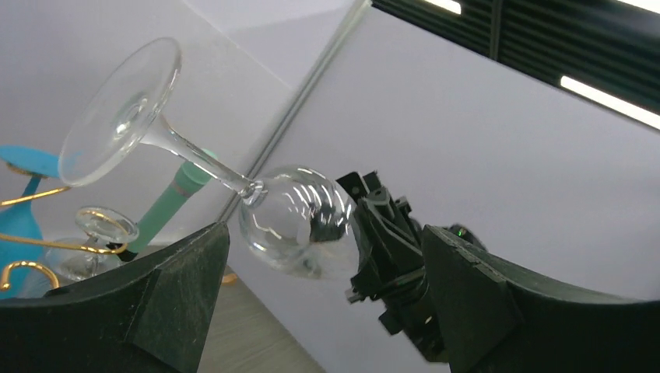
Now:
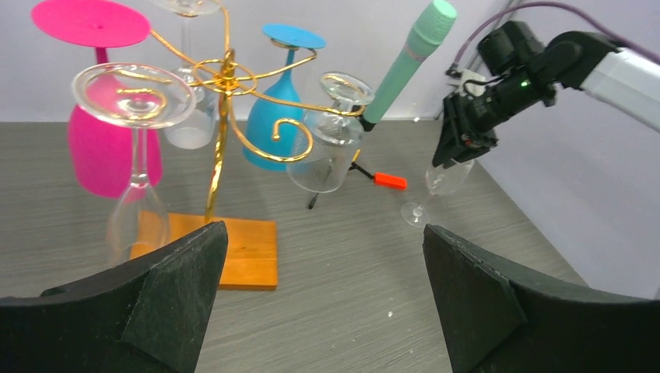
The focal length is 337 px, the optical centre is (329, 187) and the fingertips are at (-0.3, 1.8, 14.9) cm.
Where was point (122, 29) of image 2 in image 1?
out of view
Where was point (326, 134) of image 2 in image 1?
[75, 272]
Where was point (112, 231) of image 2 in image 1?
out of view
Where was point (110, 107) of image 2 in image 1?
out of view
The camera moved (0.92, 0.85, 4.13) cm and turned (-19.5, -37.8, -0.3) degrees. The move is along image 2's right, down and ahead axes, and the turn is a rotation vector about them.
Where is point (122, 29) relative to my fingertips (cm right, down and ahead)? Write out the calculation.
In image 1: out of view, so can't triangulate
Depth ≈ 25.7 cm
Right of the camera ≈ -16.0 cm
Down from the camera ≈ -12.2 cm
Offset = (right, down, depth) − fingertips = (-16.0, -12.2, 25.7) − (-0.3, 1.8, 14.9) = (-15.7, -14.0, 10.8) cm
Between the fingers? no
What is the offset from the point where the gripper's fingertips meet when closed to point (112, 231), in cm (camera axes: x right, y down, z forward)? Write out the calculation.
In image 1: out of view, so can't triangulate
Depth ≈ 28.0 cm
Right of the camera ≈ -18.3 cm
Down from the camera ≈ 3.8 cm
Offset = (right, down, depth) − fingertips = (-18.3, 3.8, 28.0) − (-0.3, 1.8, 14.9) = (-18.0, 2.0, 13.1) cm
Between the fingers? no
